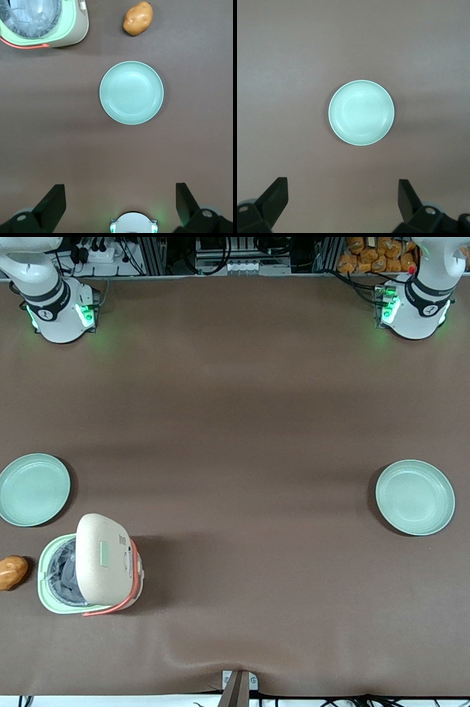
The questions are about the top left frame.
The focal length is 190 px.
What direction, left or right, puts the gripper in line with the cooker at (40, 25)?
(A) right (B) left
B
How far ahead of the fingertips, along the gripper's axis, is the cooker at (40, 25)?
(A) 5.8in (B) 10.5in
B
